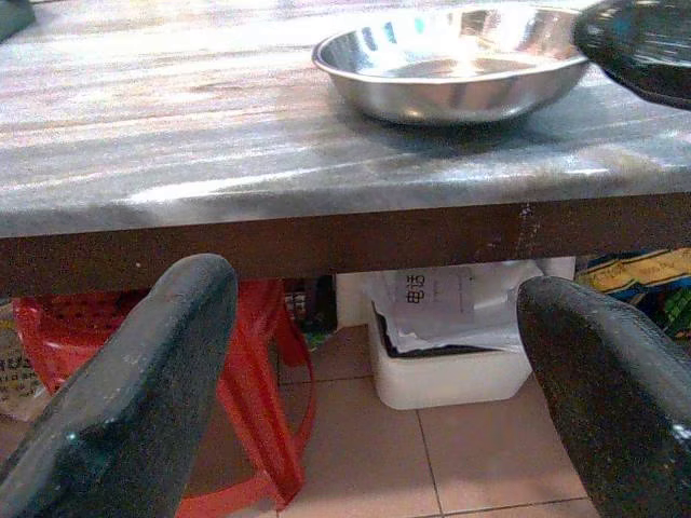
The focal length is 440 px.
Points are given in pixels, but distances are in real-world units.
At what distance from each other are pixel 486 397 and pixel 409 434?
173 mm

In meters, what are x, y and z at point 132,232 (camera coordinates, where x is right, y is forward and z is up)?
(-0.104, 0.210, 0.012)

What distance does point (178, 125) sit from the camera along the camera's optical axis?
0.246 meters

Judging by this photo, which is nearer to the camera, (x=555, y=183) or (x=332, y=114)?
(x=555, y=183)

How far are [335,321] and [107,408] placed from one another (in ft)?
3.196

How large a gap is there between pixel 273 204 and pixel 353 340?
0.835m

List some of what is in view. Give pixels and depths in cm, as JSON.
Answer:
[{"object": "red plastic stool", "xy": [253, 378], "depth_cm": 53.2}, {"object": "white bin", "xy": [454, 359], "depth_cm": 74.6}, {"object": "bowl", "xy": [452, 59], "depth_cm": 28.4}]

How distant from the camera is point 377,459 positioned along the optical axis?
0.831 metres

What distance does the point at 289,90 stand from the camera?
0.899 feet

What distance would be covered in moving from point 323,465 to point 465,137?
753mm

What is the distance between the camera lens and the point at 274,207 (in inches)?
8.12

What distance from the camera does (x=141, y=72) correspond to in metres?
0.309

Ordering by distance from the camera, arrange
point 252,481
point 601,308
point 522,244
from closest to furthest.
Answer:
1. point 601,308
2. point 522,244
3. point 252,481

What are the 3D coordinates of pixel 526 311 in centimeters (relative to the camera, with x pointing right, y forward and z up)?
(4.0, 9.8, -1.2)

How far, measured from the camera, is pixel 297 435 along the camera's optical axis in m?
0.709

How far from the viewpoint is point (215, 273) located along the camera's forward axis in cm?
8.8

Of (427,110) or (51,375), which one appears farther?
(51,375)

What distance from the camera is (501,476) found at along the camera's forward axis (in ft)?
2.660
